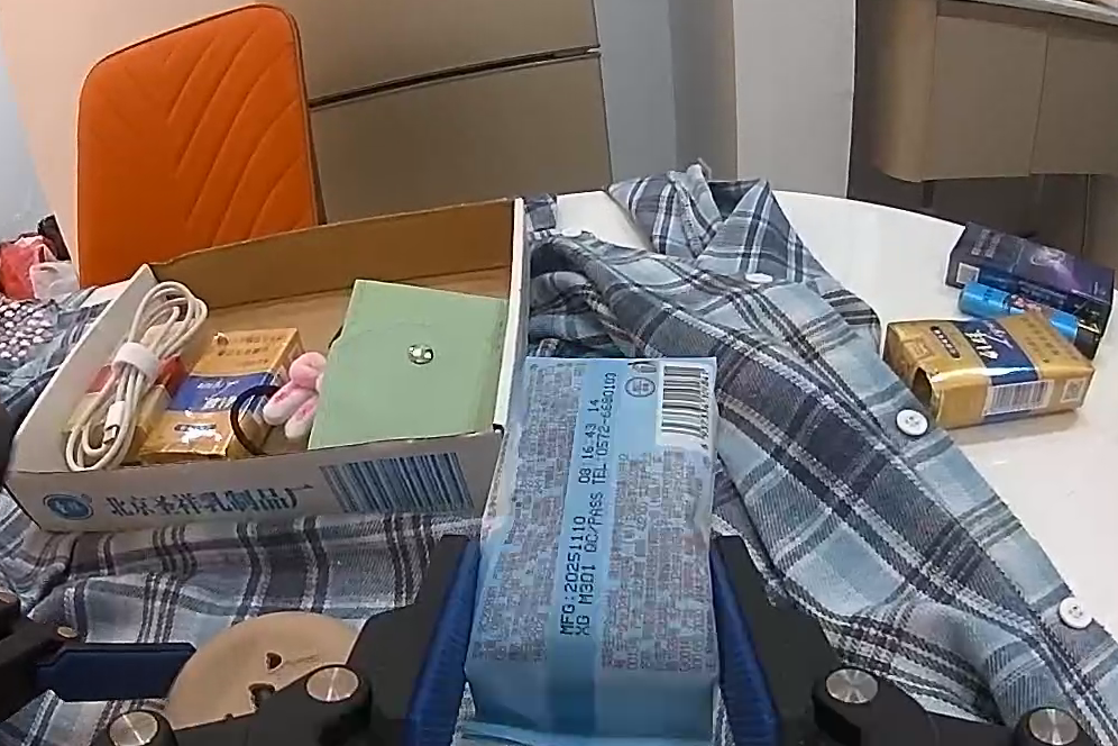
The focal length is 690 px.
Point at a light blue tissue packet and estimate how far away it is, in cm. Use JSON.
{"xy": [603, 539], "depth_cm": 11.1}
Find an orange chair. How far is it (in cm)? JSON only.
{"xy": [186, 146], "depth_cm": 60.0}
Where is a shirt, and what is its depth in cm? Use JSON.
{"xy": [872, 494], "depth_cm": 19.6}
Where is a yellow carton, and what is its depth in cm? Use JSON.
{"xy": [984, 382], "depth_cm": 23.8}
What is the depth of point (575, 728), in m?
0.10
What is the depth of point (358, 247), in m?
0.36
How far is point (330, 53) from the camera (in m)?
0.92
